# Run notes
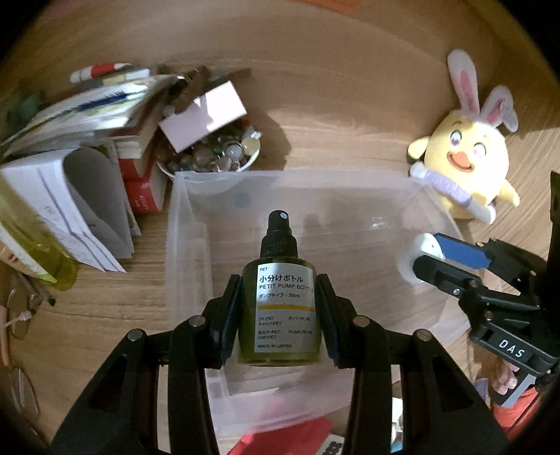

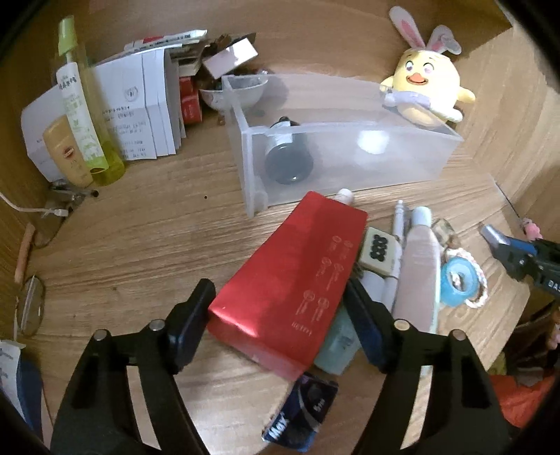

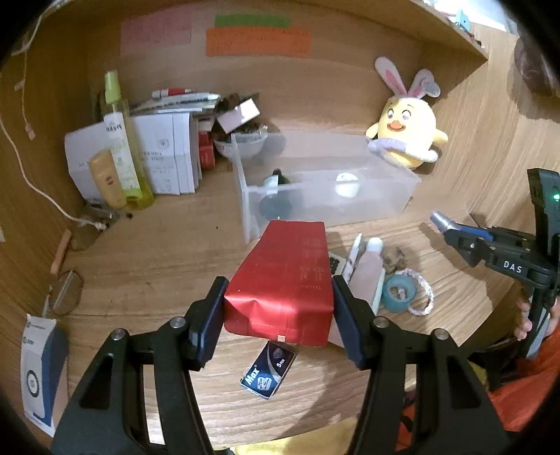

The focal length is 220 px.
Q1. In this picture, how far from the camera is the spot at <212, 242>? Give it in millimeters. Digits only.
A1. 256

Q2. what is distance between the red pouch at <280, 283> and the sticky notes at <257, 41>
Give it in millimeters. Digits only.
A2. 436

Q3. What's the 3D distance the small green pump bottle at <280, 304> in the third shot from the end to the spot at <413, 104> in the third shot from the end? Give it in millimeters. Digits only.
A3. 348

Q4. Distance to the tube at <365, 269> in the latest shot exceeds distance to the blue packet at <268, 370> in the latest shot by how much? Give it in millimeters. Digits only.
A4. 76

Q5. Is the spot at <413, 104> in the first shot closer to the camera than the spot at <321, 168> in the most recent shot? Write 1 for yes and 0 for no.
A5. 1

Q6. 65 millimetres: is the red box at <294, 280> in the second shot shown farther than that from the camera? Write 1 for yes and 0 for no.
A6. 1

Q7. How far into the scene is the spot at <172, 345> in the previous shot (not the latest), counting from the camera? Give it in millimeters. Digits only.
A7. 63

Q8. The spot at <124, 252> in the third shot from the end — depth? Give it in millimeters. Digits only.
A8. 158

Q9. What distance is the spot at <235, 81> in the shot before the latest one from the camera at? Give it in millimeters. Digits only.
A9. 210

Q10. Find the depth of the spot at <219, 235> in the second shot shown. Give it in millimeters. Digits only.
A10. 164

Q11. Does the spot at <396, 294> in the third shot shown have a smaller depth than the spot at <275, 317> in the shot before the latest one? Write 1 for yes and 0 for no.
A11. 0

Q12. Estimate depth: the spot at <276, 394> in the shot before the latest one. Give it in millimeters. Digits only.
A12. 97

